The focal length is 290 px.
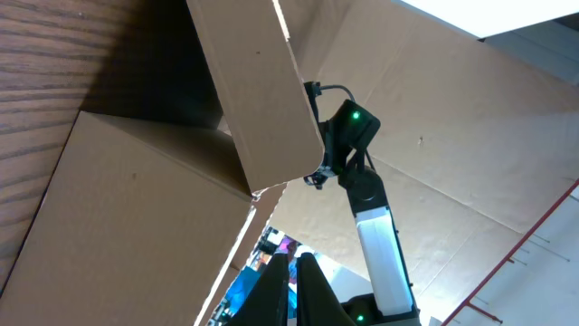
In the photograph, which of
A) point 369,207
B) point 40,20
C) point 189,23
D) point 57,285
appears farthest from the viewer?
point 369,207

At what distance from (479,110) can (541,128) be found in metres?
0.164

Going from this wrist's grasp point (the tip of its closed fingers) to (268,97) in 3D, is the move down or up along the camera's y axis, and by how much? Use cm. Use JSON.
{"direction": "up", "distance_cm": 6.3}

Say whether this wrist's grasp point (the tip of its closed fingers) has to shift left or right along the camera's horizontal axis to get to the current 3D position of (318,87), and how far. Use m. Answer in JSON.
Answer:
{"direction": "right", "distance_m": 0.039}

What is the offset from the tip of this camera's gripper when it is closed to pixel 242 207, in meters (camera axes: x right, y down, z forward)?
(-0.021, -0.014, 0.039)

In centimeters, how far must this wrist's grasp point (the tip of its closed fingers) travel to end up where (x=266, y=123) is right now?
6.5

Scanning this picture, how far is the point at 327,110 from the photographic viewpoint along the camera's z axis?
90.2cm

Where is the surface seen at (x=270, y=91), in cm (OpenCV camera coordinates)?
(-1.0, -3.2, 13.1)

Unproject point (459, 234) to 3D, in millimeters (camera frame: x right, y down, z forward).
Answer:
(519, 219, 905)

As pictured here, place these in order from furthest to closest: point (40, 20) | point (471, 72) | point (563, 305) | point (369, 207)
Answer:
point (563, 305), point (471, 72), point (369, 207), point (40, 20)

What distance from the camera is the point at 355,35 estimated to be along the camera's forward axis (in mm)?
837

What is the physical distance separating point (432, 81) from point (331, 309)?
89.1cm

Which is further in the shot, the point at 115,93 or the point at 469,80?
the point at 469,80

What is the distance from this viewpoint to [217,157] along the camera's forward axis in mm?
190

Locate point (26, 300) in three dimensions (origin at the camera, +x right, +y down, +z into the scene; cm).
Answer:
(-14.1, 7.2, 15.5)

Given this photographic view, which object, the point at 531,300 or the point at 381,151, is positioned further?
the point at 531,300

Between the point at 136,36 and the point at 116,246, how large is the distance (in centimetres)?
11.0

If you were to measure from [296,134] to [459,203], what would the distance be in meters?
0.913

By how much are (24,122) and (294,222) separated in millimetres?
942

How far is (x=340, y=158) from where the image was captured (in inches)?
17.89

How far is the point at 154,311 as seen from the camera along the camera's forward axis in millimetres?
141

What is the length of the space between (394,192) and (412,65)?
0.378 meters

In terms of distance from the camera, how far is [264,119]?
0.133 m

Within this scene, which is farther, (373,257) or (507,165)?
(507,165)

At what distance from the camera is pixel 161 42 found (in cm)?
17.8

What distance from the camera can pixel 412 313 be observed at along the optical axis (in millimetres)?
475

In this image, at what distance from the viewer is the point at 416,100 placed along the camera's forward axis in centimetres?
84.1
